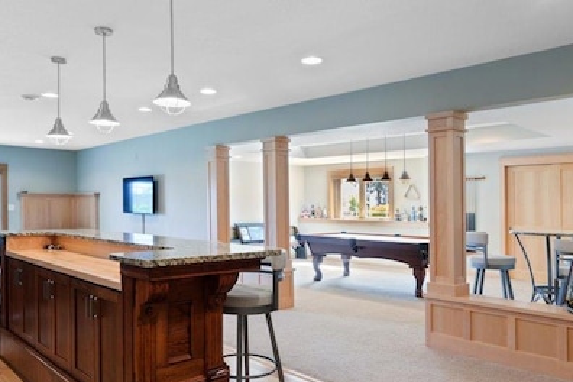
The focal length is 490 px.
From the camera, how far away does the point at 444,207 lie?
4.36 m

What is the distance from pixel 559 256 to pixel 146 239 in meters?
3.62

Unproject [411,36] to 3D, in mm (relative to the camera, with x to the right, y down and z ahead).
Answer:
(854, -1055, 3508)

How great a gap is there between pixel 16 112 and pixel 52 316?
3.89 m

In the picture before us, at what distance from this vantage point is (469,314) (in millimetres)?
4131

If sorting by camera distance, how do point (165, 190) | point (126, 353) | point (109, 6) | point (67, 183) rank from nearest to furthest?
1. point (126, 353)
2. point (109, 6)
3. point (165, 190)
4. point (67, 183)

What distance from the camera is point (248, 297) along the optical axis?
8.75ft

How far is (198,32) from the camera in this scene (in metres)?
3.31

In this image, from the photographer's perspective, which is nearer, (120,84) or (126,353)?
(126,353)

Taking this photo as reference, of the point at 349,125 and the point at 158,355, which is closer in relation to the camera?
the point at 158,355

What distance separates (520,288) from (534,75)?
470 centimetres

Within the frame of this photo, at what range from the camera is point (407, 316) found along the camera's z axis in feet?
18.4

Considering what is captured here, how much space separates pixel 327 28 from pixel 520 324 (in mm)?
2658

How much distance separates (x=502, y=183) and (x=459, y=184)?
503 centimetres

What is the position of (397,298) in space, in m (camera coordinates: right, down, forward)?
(1.48, 1.46, 6.63)

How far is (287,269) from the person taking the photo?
5.89 meters

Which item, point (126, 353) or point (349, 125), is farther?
point (349, 125)

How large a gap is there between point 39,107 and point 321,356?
4250mm

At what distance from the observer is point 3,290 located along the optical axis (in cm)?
379

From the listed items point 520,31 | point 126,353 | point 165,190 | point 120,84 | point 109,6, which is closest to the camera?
point 126,353

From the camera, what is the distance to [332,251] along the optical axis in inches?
303

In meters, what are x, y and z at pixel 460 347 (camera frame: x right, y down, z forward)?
(1.45, 1.32, 4.16)

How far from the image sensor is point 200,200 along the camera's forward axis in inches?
268
